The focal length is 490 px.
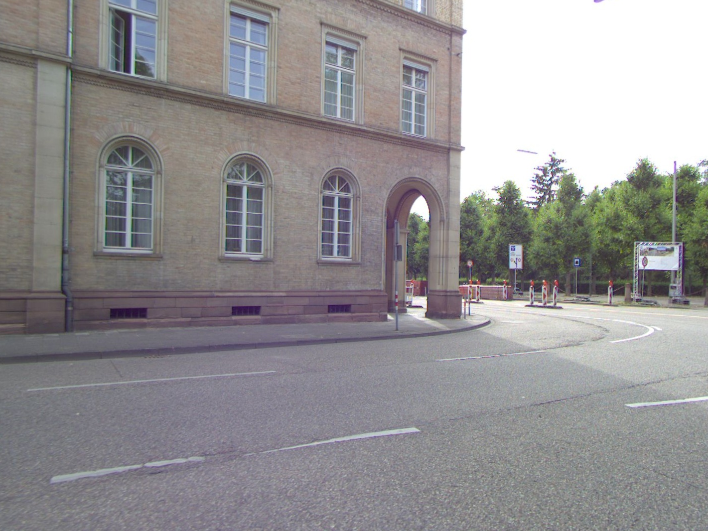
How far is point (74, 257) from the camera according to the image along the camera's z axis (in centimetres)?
1157

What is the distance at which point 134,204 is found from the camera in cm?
1288

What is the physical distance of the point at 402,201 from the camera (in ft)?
66.6

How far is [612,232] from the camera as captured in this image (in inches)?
1529

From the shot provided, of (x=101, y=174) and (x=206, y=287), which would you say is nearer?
(x=101, y=174)

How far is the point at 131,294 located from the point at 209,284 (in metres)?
1.97

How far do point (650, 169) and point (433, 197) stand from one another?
28.1 m

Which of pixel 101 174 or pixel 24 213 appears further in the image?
pixel 101 174

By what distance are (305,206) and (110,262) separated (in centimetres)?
555

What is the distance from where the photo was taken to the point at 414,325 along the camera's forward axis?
14027 mm

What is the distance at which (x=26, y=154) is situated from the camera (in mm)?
10860

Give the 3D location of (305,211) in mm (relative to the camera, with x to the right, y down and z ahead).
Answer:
(-1458, -1571, 14823)

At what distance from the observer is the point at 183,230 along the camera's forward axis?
12.9m

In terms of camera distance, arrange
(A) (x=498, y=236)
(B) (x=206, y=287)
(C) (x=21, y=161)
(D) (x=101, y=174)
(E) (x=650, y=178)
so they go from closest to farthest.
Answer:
1. (C) (x=21, y=161)
2. (D) (x=101, y=174)
3. (B) (x=206, y=287)
4. (E) (x=650, y=178)
5. (A) (x=498, y=236)

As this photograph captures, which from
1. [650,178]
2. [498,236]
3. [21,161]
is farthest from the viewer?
[498,236]

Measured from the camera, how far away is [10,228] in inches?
420

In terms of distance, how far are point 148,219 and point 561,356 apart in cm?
1017

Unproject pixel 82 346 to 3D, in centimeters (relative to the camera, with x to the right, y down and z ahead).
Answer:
(-509, 145, 925)

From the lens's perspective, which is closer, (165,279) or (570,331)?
(165,279)

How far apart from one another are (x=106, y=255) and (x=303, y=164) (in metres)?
5.94

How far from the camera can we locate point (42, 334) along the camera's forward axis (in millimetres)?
10361

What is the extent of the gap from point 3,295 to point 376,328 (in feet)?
28.1

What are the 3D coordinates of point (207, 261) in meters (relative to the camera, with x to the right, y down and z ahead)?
(-3.93, -0.11, 13.23)
